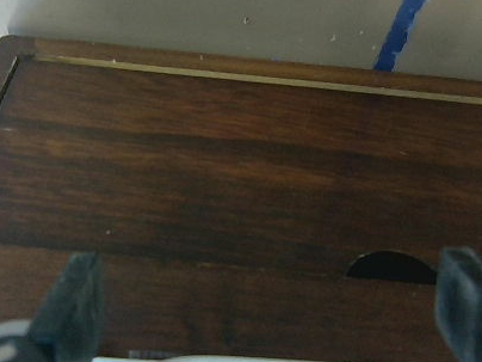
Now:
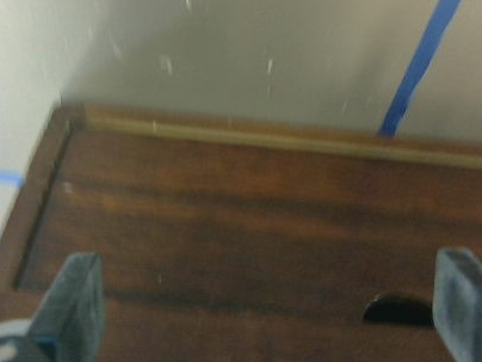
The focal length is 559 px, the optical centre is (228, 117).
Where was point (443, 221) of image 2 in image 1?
[444, 168]
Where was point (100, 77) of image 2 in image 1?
[50, 5]
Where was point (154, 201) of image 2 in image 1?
[108, 145]
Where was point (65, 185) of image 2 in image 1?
[4, 129]
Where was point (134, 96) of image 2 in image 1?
[91, 28]
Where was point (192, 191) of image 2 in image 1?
[153, 134]
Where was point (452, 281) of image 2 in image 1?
on the gripper
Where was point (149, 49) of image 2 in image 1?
out of view
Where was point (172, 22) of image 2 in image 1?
out of view
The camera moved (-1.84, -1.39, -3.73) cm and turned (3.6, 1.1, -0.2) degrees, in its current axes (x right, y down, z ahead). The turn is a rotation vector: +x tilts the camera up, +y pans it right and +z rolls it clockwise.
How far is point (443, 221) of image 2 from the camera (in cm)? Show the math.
Same point in image 1: (444, 168)
Lens distortion: small
Without the rotation = (444, 168) rotated by (-3.6, -1.1, 0.2) degrees = (433, 204)
Parallax in y = 204 - 221 = -17 px
Pixels from centre = 204 - 117 = 87 px
Depth = (focal length * move down - pixels from centre * move ahead) / parallax = (559 * (-1.39) - 87 * (-3.73)) / (-17) = (-777.01 - (-324.51)) / (-17) = -452.5 / (-17) = 26.6 cm
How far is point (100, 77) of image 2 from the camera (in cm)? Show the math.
Same point in image 1: (50, 5)
Lens distortion: small
Without the rotation = (50, 5) rotated by (-3.6, -1.1, 0.2) degrees = (40, 40)
Parallax in x = 40 - 100 = -60 px
Pixels from centre = 40 - 228 = -188 px
Depth = (focal length * move right - pixels from centre * move ahead) / parallax = (559 * (-1.84) - (-188) * (-3.73)) / (-60) = (-1028.56 - 701.24) / (-60) = -1729.8 / (-60) = 28.8 cm
